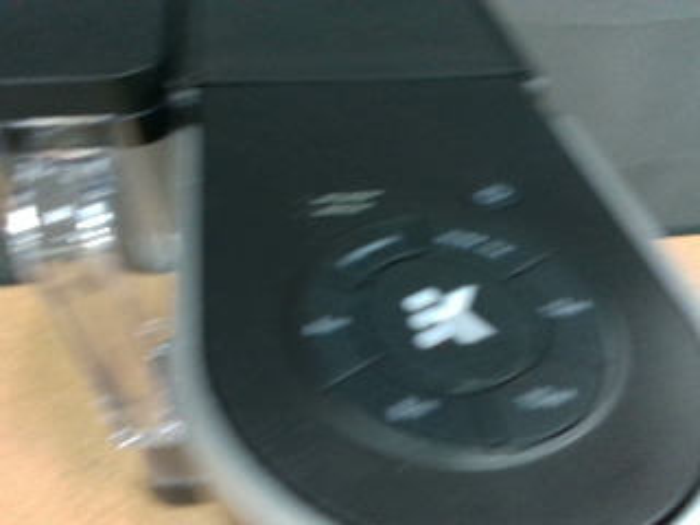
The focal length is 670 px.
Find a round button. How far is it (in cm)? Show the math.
Position in the image: (458, 335)
Opposite edges: (375, 325), (543, 325)
Apparent size = 543 − 375 = 168 px
Actual size ≈ 3.6 cm
Depth = focal length × actual size / apparent size = 670 × 3.6 / 168 = 14.4 cm
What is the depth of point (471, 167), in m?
0.186
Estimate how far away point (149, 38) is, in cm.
23.4
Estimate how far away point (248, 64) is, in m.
0.223
